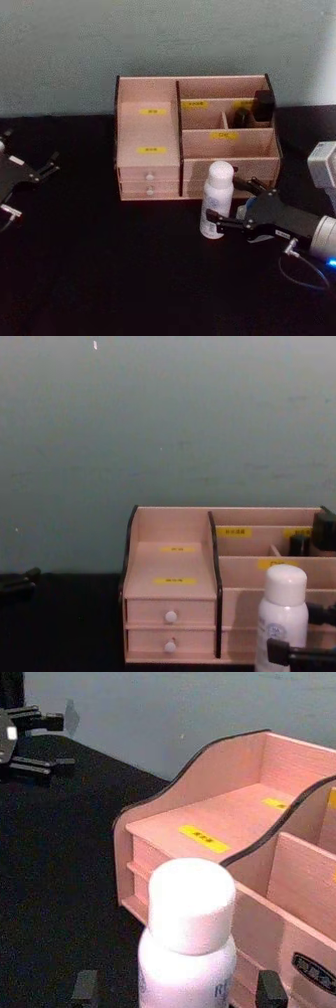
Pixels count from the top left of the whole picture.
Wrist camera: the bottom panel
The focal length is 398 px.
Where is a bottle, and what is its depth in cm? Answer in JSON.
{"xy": [184, 968], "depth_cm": 15.5}
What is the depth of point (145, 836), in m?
0.318
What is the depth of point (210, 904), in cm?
14.8
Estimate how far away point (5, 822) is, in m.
0.515
